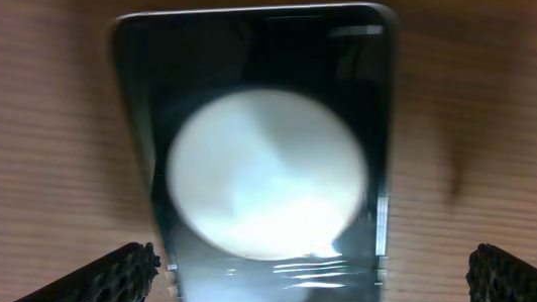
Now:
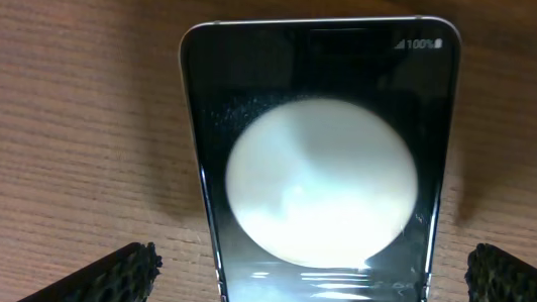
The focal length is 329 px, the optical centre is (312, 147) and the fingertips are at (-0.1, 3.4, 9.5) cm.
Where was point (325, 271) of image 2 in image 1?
[281, 263]
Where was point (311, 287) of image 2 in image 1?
[268, 280]
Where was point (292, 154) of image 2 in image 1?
[237, 148]
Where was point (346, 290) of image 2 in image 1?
[304, 280]
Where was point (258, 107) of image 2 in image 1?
[197, 101]
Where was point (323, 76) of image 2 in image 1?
[263, 66]
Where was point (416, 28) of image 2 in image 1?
[353, 15]
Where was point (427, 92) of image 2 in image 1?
[369, 79]
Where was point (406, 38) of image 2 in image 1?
[343, 25]
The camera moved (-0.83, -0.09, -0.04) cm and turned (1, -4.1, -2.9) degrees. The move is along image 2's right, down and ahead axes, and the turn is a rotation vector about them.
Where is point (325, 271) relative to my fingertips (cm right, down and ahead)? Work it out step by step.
In image 1: (281, 263)
Lens distortion: small
With the camera's turn undone = (281, 263) rotated by (-1, 4.1, 2.9) degrees = (299, 268)
Parallax in x = 299 - 325 = -26 px
Pixels from centre = 299 - 312 = -13 px
Depth = (focal length × move right - pixels from centre × move ahead) / parallax = (329 × (-0.83) - (-13) × (-0.04)) / (-26) = (-273.07 - 0.52) / (-26) = -273.59 / (-26) = 10.5 cm
Right of the camera = (x - centre x) × depth / focal length = (325 - 312) × 10.5 / 329 = 0.4 cm
Down from the camera = (y - centre y) × depth / focal length = (271 - 147) × 10.5 / 329 = 4.0 cm
From the fingertips = (right, down, depth) - fingertips = (0.4, 4.0, 10.5) - (-0.1, 3.4, 9.5) = (0.5, 0.6, 1.0) cm
Between the fingers? maybe
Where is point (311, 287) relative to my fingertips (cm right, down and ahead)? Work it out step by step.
In image 1: (268, 280)
Lens distortion: small
With the camera's turn undone = (268, 280) rotated by (-1, 4.1, 2.9) degrees = (285, 284)
Parallax in x = 285 - 311 = -26 px
Pixels from centre = 285 - 312 = -27 px
Depth = (focal length × move right - pixels from centre × move ahead) / parallax = (329 × (-0.83) - (-27) × (-0.04)) / (-26) = (-273.07 - 1.08) / (-26) = -274.15 / (-26) = 10.5 cm
Right of the camera = (x - centre x) × depth / focal length = (311 - 312) × 10.5 / 329 = 0.0 cm
Down from the camera = (y - centre y) × depth / focal length = (287 - 147) × 10.5 / 329 = 4.5 cm
From the fingertips = (right, down, depth) - fingertips = (0.0, 4.5, 10.5) - (-0.1, 3.4, 9.5) = (0.1, 1.1, 1.0) cm
Between the fingers? maybe
